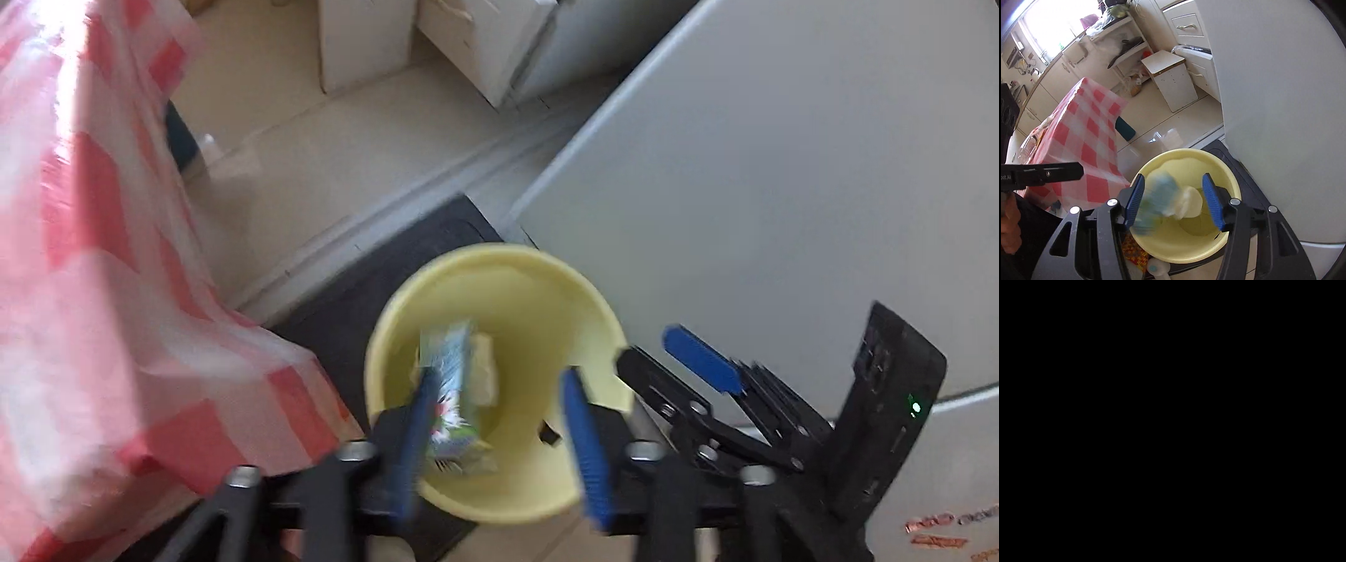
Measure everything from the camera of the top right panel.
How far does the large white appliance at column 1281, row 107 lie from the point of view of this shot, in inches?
4.4 inches

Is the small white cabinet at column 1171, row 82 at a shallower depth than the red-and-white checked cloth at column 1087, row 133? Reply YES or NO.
NO

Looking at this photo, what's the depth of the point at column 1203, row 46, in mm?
382 millimeters

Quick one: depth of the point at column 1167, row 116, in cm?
69.8 centimeters

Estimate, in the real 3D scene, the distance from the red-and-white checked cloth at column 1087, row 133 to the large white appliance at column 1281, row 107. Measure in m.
0.408 meters

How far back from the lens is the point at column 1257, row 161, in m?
0.235 meters

